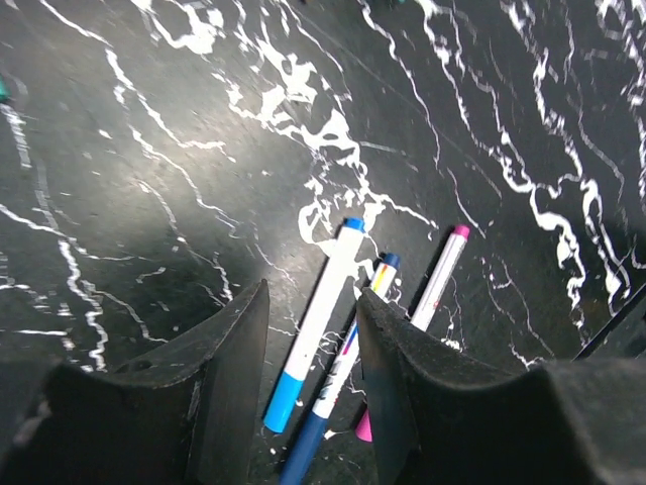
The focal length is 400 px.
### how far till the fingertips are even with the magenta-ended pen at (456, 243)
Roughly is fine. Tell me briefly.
Still 3 inches.

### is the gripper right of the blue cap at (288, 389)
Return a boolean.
True

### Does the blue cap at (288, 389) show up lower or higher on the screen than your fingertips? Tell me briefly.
The blue cap at (288, 389) is lower in the image.

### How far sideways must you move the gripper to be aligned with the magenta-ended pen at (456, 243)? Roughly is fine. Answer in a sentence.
That's 3 inches right.

